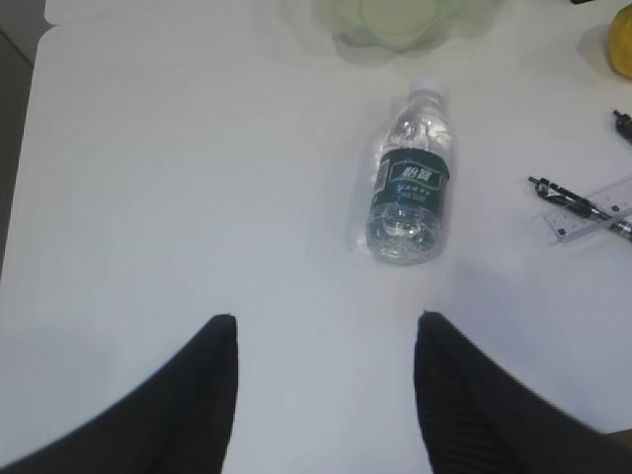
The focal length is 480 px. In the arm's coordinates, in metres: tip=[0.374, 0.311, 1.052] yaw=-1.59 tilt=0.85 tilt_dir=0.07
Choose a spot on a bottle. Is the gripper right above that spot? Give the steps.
Bottle: at (405, 229)
Where the gripper would land: (357, 434)
Error right in the picture ~ 0.043 m
Error up in the picture ~ 0.144 m
Picture right, in the arm's axes = (cos(yaw), sin(yaw)) = (cos(-1.59), sin(-1.59)) = (-0.019, -1.000)
Picture up, in the arm's axes = (-sin(yaw), cos(yaw)) = (1.000, -0.019)
Move = error right * picture right + error up * picture up = 0.043 * (-0.019, -1.000) + 0.144 * (1.000, -0.019) = (0.143, -0.046) m
New position = tip + move = (0.374, 0.311) + (0.143, -0.046) = (0.517, 0.265) m
Length of the move = sqrt(0.143**2 + (-0.046)**2) = 0.150 m
Lined up (within 0.02 m)? 0.150 >= 0.02, so no
